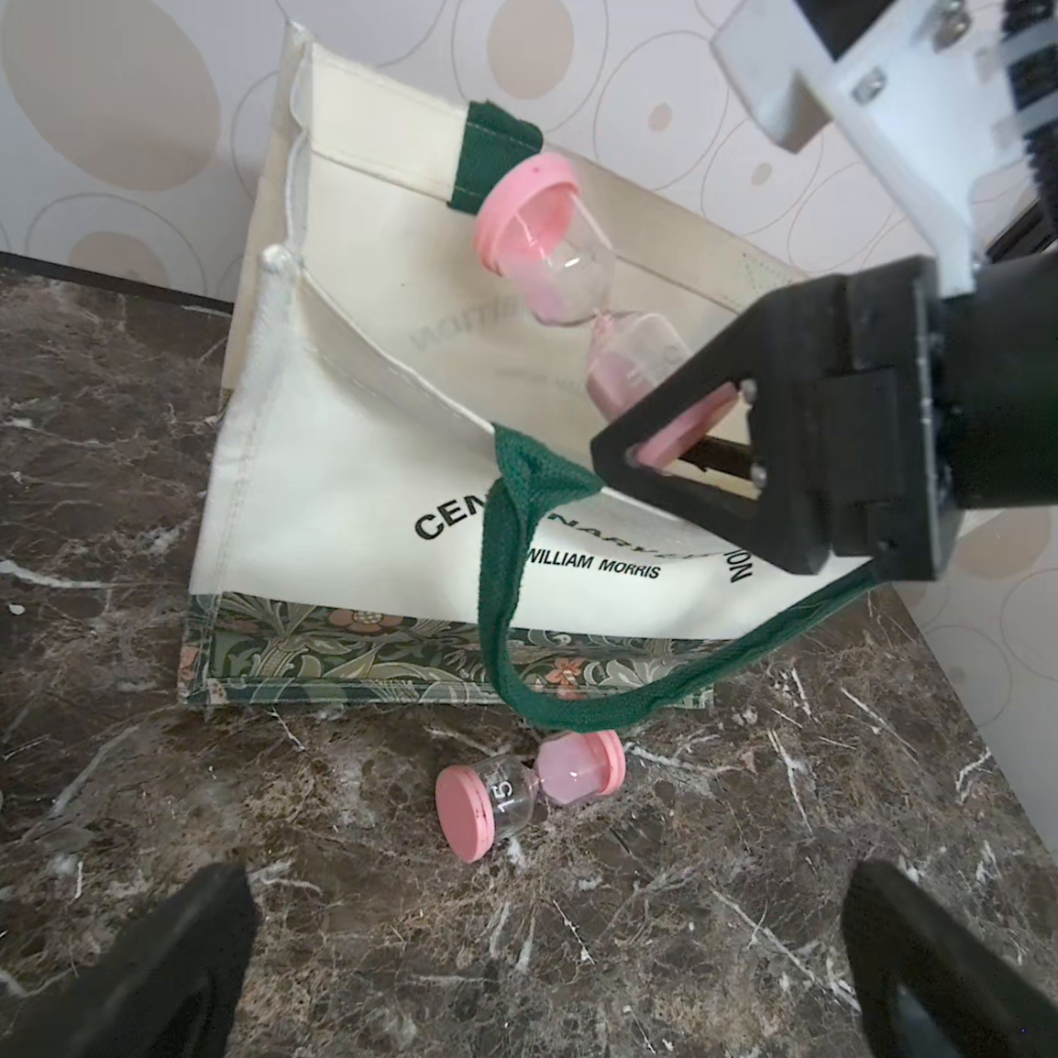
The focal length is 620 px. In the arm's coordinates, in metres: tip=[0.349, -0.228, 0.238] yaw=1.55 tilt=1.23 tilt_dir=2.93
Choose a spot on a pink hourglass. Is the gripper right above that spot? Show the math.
Pink hourglass: at (570, 277)
Spot straight below the gripper: (284, 1030)
Error right in the image ≈ 0.012 m
Error up in the image ≈ 0.201 m
Image right, in the arm's axes = (cos(yaw), sin(yaw)) = (cos(1.55), sin(1.55)) = (0.021, 1.000)
Image up, in the arm's axes = (-sin(yaw), cos(yaw)) = (-1.000, 0.021)
Move = error right · image right + error up · image up = 0.012 · (0.021, 1.000) + 0.201 · (-1.000, 0.021) = (-0.201, 0.016) m
Target = tip + move = (0.349, -0.228) + (-0.201, 0.016) = (0.148, -0.212) m
Distance to move = √((-0.201)² + 0.016²) = 0.202 m
Lined up (within 0.02 m)? 0.202 ≥ 0.02, so no
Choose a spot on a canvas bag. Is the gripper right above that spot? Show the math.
Canvas bag: at (341, 475)
Spot straight below the gripper: (284, 1030)
Error right in the image ≈ -0.044 m (measured in the arm's xy plane; from this camera angle, the point appears right of the landing spot)
Error up in the image ≈ 0.131 m
Image right, in the arm's axes = (cos(yaw), sin(yaw)) = (cos(1.55), sin(1.55)) = (0.021, 1.000)
Image up, in the arm's axes = (-sin(yaw), cos(yaw)) = (-1.000, 0.021)
Move = error right · image right + error up · image up = -0.044 · (0.021, 1.000) + 0.131 · (-1.000, 0.021) = (-0.132, -0.041) m
Target = tip + move = (0.349, -0.228) + (-0.132, -0.041) = (0.217, -0.269) m
Distance to move = √((-0.132)² + (-0.041)²) = 0.138 m
Lined up (within 0.02 m)? 0.138 ≥ 0.02, so no
